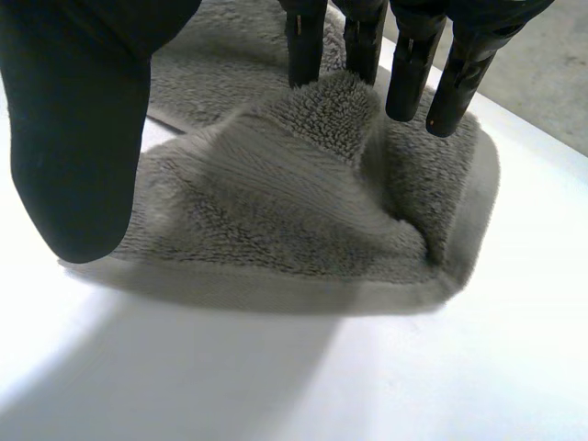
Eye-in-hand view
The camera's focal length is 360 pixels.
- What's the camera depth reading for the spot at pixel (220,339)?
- I'd say 150 mm.
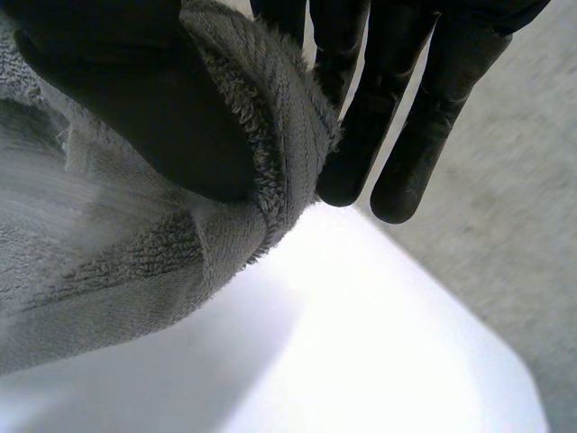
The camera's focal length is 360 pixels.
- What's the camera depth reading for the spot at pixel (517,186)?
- I'd say 560 mm.
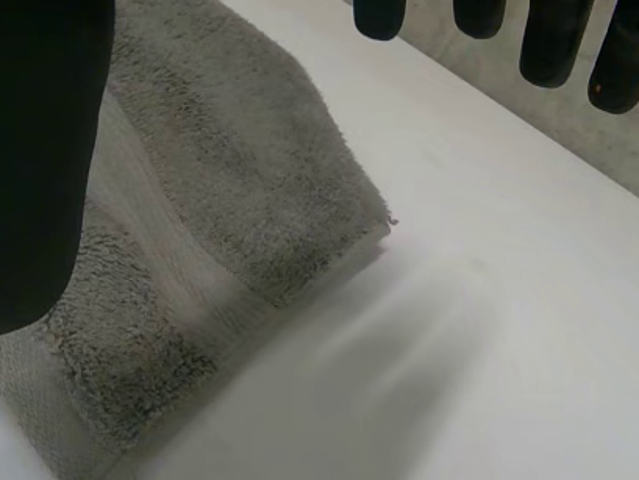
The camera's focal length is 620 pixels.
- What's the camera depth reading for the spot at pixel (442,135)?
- I'd say 516 mm.
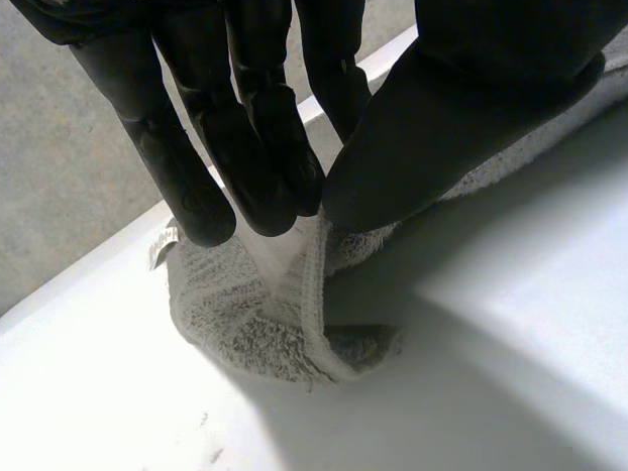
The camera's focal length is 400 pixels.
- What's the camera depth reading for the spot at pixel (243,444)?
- I'd say 153 mm.
